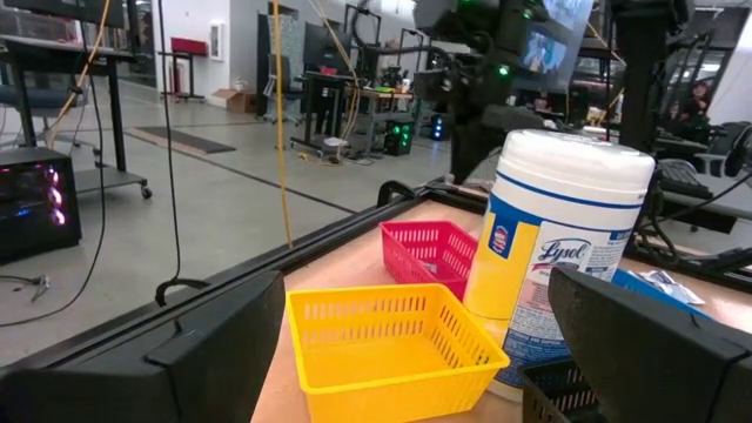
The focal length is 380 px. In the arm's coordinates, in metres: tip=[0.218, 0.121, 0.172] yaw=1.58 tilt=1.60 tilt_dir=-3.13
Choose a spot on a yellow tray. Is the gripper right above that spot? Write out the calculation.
Yellow tray: at (397, 358)
Where the gripper would land: below the image
Gap right in the image ≈ 0.029 m
Gap up in the image ≈ 0.185 m
Image right, in the arm's axes = (cos(yaw), sin(yaw)) = (cos(1.58), sin(1.58)) = (-0.009, 1.000)
Image up, in the arm's axes = (-sin(yaw), cos(yaw)) = (-1.000, -0.009)
Move = gap right * image right + gap up * image up = 0.029 * (-0.009, 1.000) + 0.185 * (-1.000, -0.009) = (-0.185, 0.027) m
Goal = tip + move = (0.218, 0.121) + (-0.185, 0.027) = (0.033, 0.148) m
Length of the move = sqrt((-0.185)^2 + 0.027^2) = 0.187 m
Lined up (within 0.02 m)? 0.187 >= 0.02, so no
